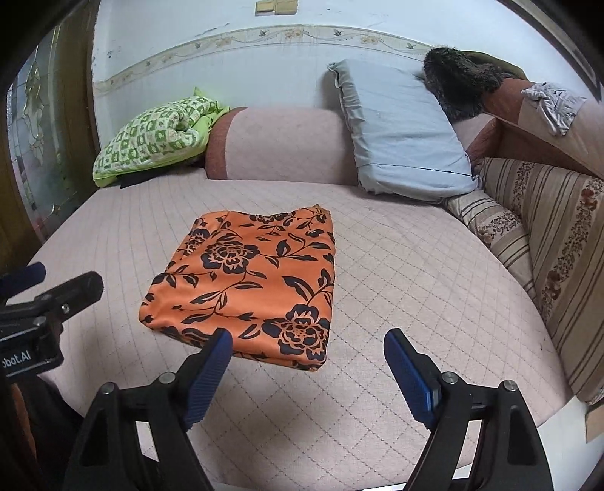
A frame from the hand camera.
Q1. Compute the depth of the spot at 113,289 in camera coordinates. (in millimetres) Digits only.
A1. 307

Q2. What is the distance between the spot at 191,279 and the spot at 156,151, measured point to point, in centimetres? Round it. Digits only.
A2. 55

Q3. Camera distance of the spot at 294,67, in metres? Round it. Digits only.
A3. 0.69

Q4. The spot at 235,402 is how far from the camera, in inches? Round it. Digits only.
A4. 8

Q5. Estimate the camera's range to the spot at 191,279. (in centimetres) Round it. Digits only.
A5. 27

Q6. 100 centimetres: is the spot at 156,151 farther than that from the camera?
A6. nope

